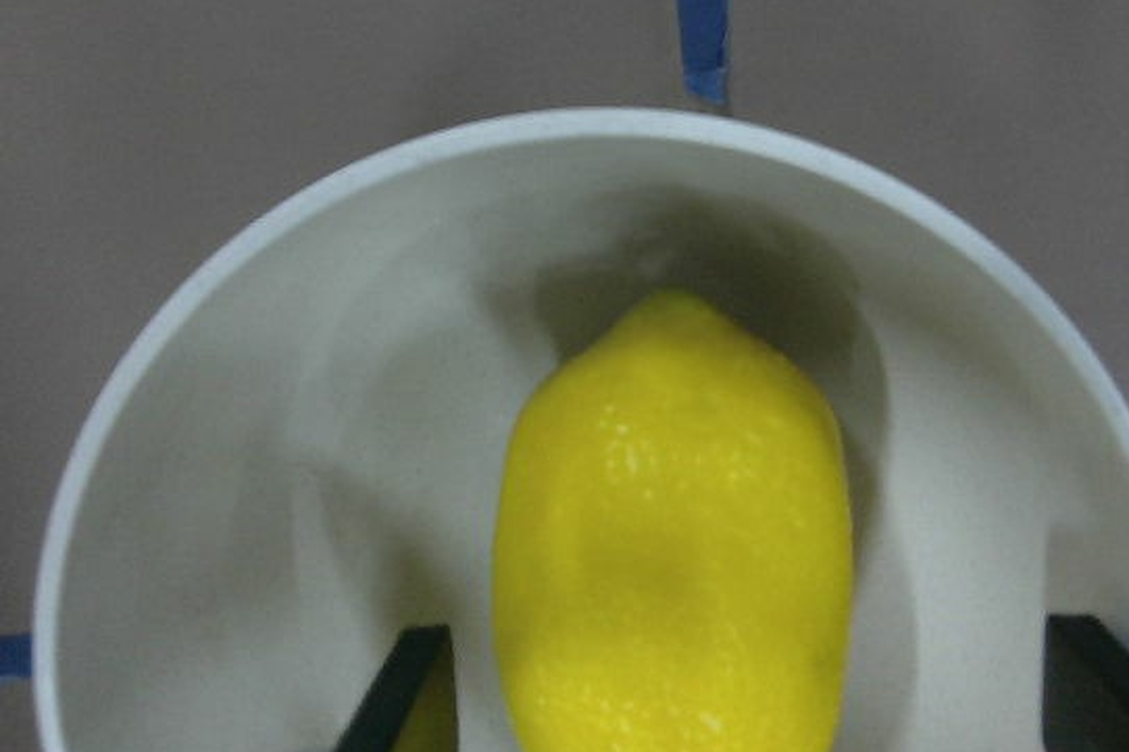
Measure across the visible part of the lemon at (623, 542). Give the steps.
Actual size ≈ 5.5 cm
Edge pixels: (494, 542), (850, 542)
Apparent size = 850 − 494 = 356 px
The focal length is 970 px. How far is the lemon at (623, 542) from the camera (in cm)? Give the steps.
Depth = focal length × actual size ÷ apparent size = 970 × 5.5 ÷ 356 = 15.0 cm
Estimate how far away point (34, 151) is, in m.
0.19
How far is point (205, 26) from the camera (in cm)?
18.7
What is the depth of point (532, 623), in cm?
14.3
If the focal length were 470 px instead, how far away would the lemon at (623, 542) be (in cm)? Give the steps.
Depth = focal length × actual size ÷ apparent size = 470 × 5.5 ÷ 356 = 7.3 cm
